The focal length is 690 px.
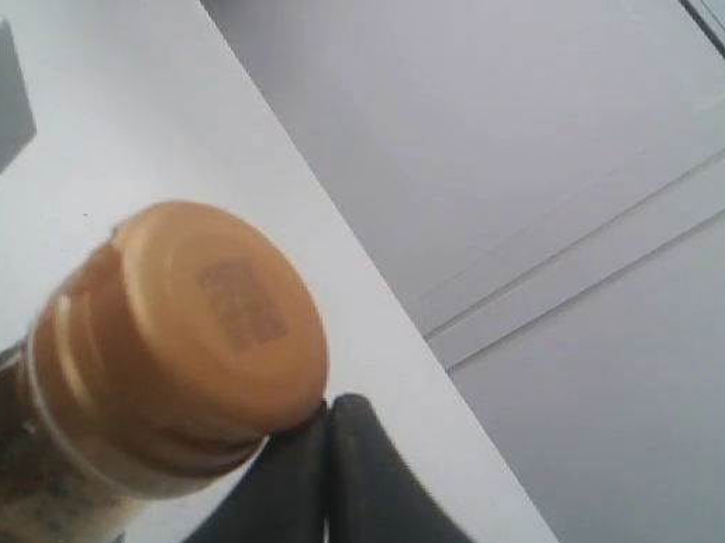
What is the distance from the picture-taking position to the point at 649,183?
35.55 inches

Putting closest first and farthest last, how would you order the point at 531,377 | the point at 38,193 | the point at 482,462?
1. the point at 38,193
2. the point at 482,462
3. the point at 531,377

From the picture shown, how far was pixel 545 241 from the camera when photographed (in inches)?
38.14

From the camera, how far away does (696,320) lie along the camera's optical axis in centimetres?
89.8

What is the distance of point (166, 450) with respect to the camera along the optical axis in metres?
0.097

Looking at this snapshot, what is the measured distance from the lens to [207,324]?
97 mm

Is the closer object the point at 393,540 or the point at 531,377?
the point at 393,540

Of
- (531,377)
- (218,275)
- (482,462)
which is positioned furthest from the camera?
(531,377)

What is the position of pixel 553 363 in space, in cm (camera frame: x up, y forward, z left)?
(-12.8, 98.2, -26.5)

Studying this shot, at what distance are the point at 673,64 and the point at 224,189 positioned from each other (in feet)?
2.004

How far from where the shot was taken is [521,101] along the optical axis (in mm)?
953

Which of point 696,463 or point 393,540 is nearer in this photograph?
point 393,540

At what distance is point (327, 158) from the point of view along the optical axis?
109.6 centimetres

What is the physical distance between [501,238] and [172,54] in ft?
1.776

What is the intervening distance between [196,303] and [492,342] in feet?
3.153

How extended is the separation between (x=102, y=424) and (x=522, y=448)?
3.244ft

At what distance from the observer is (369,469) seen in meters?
0.091

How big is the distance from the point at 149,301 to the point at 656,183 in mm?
908

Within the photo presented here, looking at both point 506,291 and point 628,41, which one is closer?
point 628,41

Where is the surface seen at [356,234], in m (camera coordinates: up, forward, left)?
(0.059, 1.094, 0.009)

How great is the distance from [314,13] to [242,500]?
1.071m

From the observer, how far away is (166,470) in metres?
0.099

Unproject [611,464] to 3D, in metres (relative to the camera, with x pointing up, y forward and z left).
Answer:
(-0.260, 0.961, -0.333)
